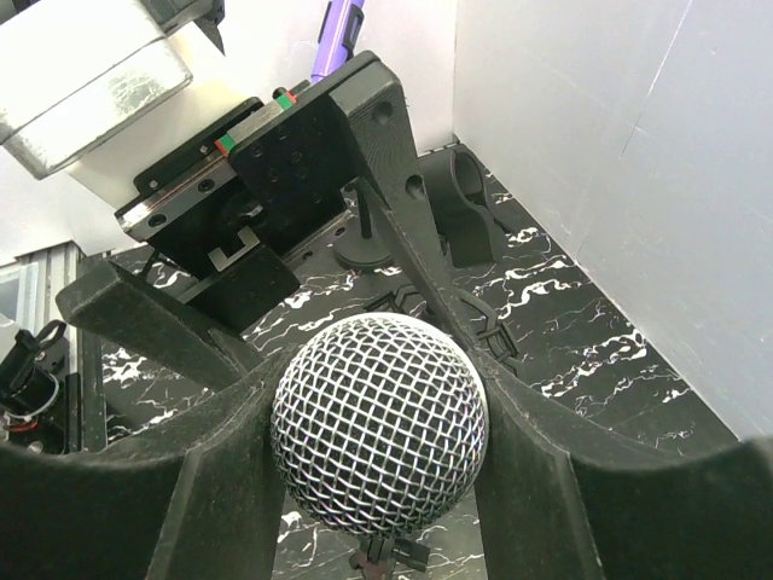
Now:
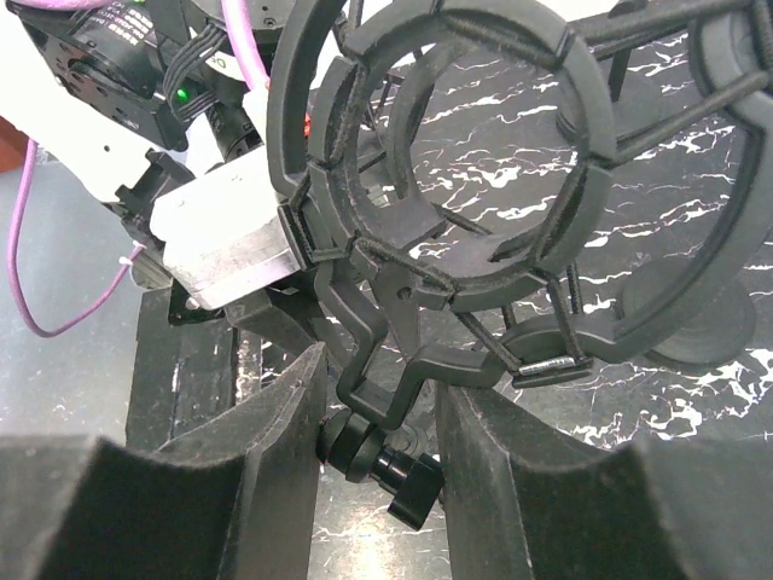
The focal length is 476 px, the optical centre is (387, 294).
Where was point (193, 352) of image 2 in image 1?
hidden
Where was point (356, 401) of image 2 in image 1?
moved
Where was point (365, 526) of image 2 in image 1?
out of view
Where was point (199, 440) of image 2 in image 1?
on the gripper
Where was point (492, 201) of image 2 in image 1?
[293, 319]
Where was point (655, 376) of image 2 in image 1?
hidden
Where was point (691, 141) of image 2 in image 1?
hidden
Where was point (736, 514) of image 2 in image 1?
on the gripper
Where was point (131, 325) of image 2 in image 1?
out of view
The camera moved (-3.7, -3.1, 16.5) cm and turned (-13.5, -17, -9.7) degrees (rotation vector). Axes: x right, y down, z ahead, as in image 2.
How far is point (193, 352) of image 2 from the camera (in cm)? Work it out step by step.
Same point in image 1: hidden, so can't triangulate
Depth by eye ≈ 52.9 cm
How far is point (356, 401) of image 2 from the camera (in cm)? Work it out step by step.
Same point in image 1: it moved, so can't triangulate
Depth by eye ≈ 12.9 cm
